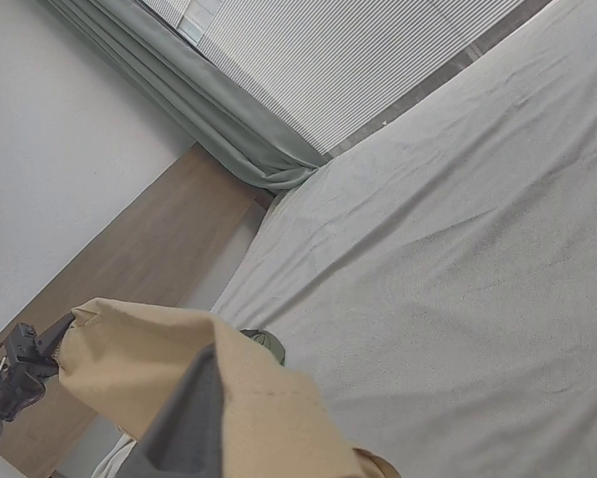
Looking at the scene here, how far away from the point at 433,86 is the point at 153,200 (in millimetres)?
1196

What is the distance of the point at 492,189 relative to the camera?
1.717ft

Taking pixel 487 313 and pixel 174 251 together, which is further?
pixel 174 251

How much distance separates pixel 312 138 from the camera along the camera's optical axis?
1462 mm

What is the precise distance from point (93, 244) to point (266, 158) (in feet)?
2.66

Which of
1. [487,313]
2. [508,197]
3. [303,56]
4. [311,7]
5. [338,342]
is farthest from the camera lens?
[303,56]

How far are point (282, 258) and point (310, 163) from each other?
585 millimetres

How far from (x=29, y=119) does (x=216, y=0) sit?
0.96m

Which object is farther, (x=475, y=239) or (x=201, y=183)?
(x=201, y=183)

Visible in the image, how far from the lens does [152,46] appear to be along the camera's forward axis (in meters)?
1.14

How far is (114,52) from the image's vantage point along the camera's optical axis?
1179mm

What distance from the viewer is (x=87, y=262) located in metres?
0.97

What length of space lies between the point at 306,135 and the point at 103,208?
3.119 feet

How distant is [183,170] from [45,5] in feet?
4.18

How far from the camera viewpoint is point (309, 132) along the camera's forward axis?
144.6 centimetres

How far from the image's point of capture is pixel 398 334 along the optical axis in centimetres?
48.9

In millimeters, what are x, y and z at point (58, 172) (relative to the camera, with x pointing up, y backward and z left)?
(226, -1006, 916)

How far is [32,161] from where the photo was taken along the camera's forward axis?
3.096ft

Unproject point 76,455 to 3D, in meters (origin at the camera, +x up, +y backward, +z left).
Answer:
(-0.707, -0.774, 0.628)

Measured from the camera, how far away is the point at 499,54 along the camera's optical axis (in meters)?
0.78

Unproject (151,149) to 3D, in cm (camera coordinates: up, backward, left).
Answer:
(39.1, -131.1, 65.9)

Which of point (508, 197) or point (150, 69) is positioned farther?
point (150, 69)

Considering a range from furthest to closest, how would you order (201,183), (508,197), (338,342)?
(201,183)
(338,342)
(508,197)
